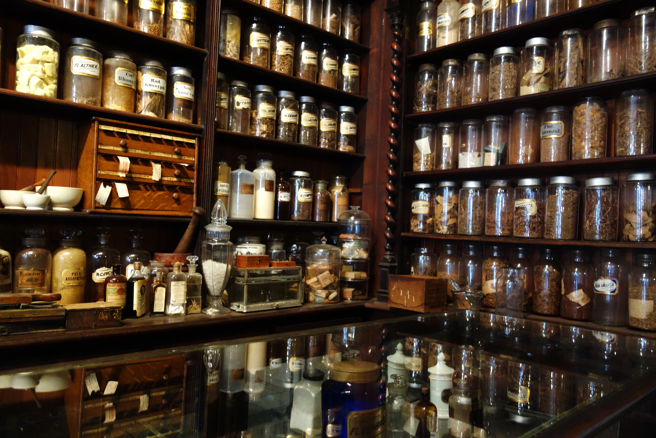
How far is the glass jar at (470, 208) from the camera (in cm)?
237.3
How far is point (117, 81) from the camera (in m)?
2.07
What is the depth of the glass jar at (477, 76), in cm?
262.8
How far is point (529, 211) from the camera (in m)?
2.32
